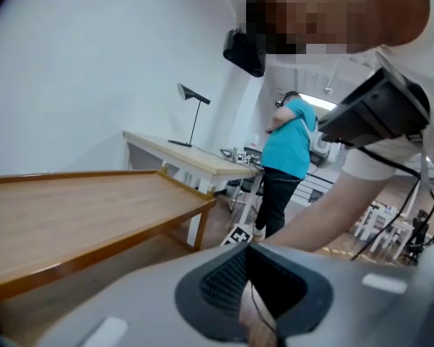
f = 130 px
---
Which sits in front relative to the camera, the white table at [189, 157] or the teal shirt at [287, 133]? the white table
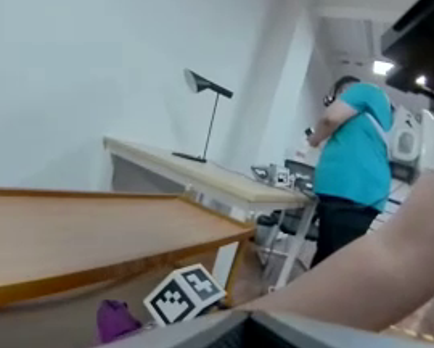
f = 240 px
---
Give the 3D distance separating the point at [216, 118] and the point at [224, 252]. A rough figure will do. 128 cm
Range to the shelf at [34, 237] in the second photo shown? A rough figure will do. 25 cm
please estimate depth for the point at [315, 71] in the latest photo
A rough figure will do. 304 cm
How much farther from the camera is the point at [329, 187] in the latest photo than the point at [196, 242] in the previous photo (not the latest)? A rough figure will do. 69 cm
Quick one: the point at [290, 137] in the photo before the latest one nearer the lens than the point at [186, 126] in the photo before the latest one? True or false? true
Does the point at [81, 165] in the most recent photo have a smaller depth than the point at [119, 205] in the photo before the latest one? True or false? false
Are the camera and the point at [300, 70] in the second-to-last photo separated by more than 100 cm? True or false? true
